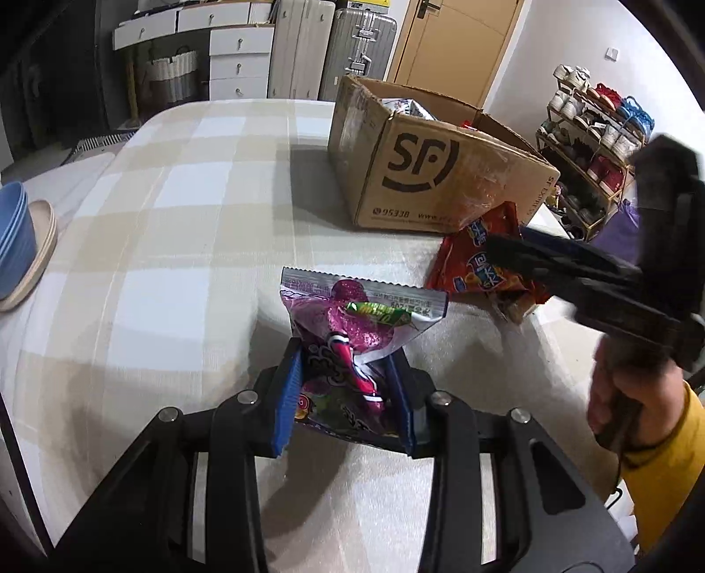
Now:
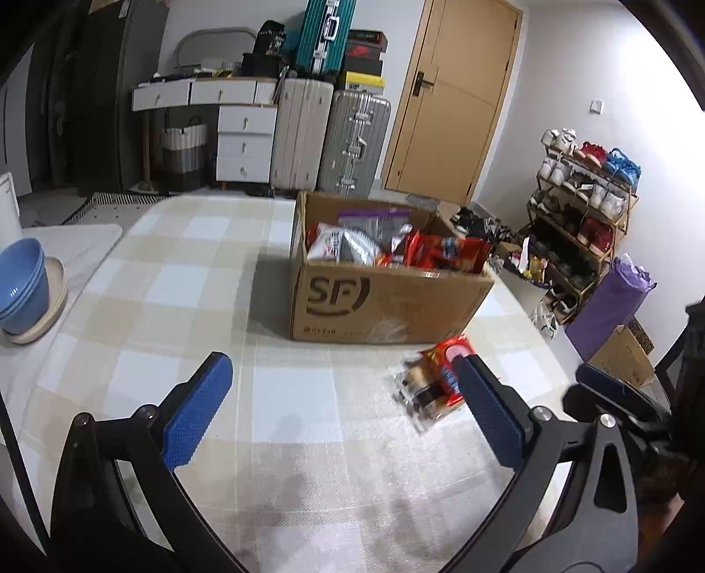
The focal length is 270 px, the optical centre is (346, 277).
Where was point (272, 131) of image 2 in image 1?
[269, 49]
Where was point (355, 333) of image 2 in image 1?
[428, 221]
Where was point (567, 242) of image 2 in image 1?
[577, 175]
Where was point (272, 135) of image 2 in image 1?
[269, 54]
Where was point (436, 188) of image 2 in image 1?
hidden
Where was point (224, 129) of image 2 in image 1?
[217, 52]
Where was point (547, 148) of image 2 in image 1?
[560, 82]
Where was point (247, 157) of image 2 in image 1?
[243, 77]
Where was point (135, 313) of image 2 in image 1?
[140, 223]
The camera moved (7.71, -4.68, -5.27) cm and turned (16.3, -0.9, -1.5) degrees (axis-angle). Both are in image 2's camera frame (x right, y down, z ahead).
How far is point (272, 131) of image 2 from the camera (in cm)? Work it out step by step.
Match in image 1: (269, 49)
Lens distortion: too large to triangulate
Estimated depth ≈ 163.1 cm
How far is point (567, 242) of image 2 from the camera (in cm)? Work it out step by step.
Match in image 1: (577, 175)
Lens distortion: too large to triangulate
Estimated depth ≈ 148.2 cm
